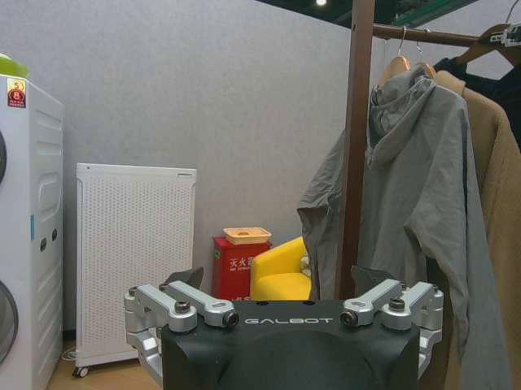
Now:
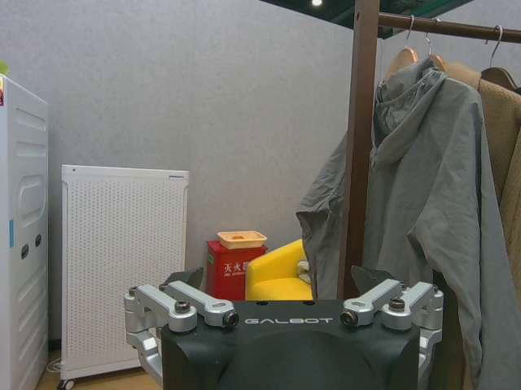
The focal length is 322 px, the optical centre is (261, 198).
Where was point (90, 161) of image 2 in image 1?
[102, 159]
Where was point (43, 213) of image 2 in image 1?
[58, 209]
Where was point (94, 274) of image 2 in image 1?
[107, 267]
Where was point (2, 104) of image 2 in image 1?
[24, 106]
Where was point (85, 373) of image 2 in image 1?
[98, 361]
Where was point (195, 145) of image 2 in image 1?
[202, 144]
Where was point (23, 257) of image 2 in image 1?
[41, 251]
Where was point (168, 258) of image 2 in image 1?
[177, 253]
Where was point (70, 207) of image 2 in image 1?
[84, 203]
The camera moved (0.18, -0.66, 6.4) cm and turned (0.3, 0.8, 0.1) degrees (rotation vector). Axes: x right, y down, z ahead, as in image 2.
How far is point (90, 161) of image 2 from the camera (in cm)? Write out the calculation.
Same point in image 1: (102, 159)
Lens distortion: small
Without the rotation = (102, 159) rotated by (-0.3, -0.8, -0.1) degrees = (96, 161)
Shift in x = 96 - 90 = 6 px, too small to triangulate
Depth: about 179.9 cm
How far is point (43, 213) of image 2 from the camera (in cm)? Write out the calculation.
Same point in image 1: (58, 209)
Lens distortion: small
Without the rotation = (58, 209) rotated by (-0.3, -0.8, -0.1) degrees = (52, 211)
Shift in x = 52 - 43 = 9 px, too small to triangulate
Depth: about 153.7 cm
